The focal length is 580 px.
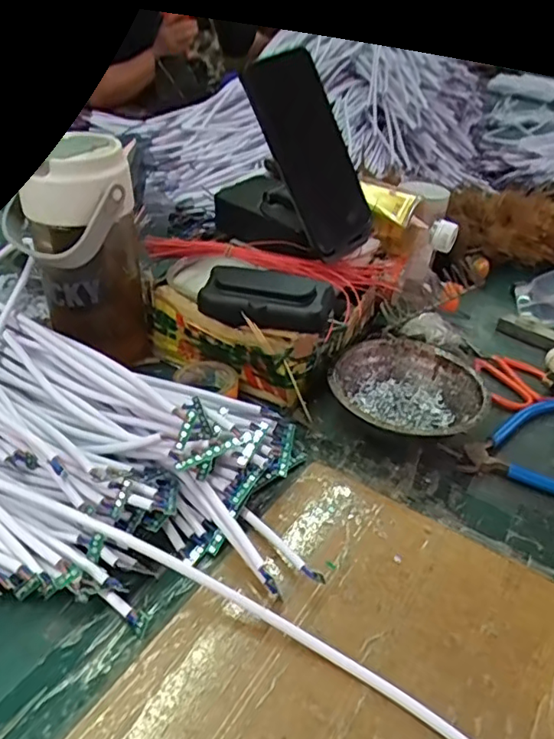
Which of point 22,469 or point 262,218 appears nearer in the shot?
point 22,469

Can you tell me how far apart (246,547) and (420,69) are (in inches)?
38.94

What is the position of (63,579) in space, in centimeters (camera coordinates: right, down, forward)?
(-11.8, 11.6, 32.0)

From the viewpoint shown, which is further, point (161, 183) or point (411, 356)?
point (161, 183)

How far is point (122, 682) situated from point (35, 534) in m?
0.100

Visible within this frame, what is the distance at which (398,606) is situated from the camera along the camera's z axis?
13.55 inches

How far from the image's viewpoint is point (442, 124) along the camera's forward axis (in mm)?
1070

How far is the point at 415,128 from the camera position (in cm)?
106.9

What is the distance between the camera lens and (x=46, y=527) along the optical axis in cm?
34.4

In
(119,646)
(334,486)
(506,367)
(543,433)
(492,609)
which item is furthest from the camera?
(506,367)

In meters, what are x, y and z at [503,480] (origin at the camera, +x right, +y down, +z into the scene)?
(0.174, 0.085, 0.443)

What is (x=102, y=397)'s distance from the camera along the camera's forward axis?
1.320ft

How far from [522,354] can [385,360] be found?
0.614 ft

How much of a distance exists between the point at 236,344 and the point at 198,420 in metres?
0.112

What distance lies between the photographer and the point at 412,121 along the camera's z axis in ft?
3.488

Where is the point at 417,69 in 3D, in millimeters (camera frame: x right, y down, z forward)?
(253, -540, 1042)

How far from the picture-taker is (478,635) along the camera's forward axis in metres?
0.335

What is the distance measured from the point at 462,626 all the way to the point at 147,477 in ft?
0.692

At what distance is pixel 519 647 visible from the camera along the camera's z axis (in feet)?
1.089

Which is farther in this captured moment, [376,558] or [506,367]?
[506,367]

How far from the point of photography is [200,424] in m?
0.381

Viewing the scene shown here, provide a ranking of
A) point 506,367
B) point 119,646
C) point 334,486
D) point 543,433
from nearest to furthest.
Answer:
point 119,646 → point 334,486 → point 543,433 → point 506,367

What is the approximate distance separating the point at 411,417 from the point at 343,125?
2.364 ft
